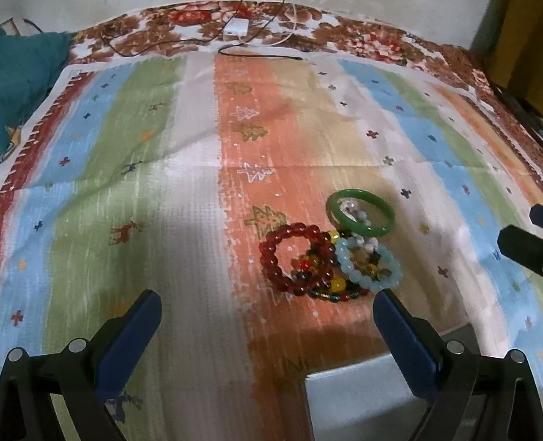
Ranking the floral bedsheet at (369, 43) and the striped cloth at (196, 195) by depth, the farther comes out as the floral bedsheet.
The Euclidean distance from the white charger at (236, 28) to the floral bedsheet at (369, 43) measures 43.8 cm.
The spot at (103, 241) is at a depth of 21.5 cm.
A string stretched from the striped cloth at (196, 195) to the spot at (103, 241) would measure 10.8 cm.
